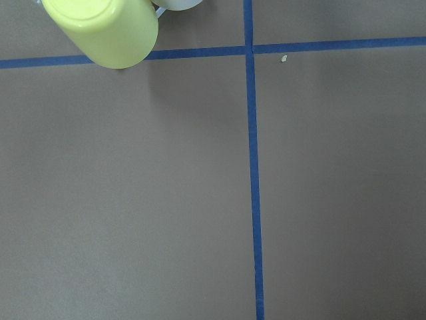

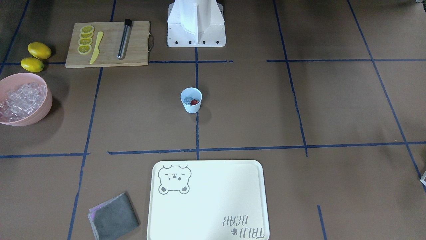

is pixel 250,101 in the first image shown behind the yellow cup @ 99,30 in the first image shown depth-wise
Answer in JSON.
{"answer": true}
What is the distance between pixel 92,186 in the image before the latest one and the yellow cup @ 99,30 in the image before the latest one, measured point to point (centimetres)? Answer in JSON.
{"answer_cm": 21.2}
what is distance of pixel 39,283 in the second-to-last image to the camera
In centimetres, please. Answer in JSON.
{"answer_cm": 38.2}
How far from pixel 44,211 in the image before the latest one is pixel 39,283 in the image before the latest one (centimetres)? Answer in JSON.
{"answer_cm": 9.2}
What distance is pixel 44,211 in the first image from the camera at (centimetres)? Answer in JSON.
{"answer_cm": 37.2}
